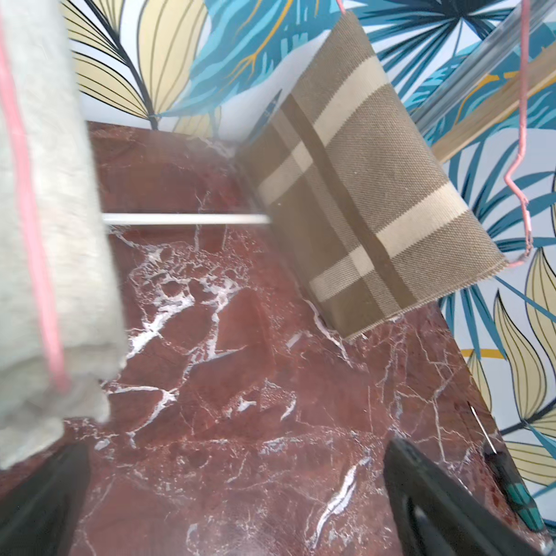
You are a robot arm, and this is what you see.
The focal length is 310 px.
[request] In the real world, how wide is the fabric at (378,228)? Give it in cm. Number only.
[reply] 22.5
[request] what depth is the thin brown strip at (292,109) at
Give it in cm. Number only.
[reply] 41.8
